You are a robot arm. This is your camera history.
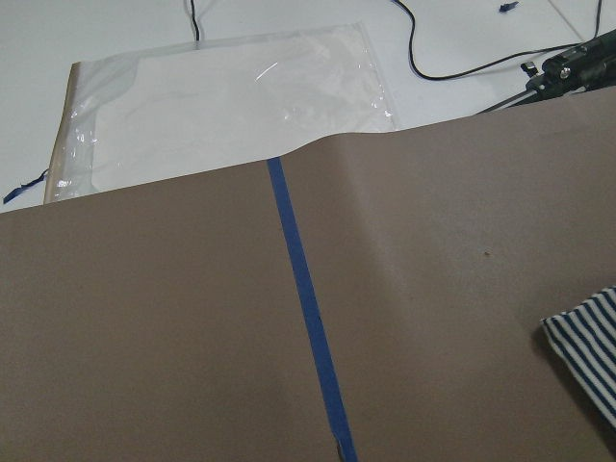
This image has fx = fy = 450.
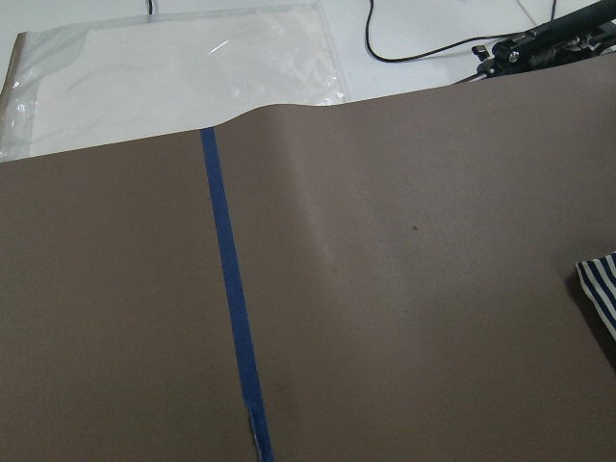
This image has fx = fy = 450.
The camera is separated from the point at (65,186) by 12.1 in.
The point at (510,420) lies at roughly 9.2 in from the camera.
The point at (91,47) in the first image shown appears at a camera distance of 22.6 in.
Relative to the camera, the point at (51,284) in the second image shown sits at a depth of 10.7 in.
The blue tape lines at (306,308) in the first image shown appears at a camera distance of 11.0 in.
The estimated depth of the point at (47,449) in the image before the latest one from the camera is 9.7 in.
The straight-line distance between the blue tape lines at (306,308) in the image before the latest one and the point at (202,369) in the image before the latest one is 2.8 in.
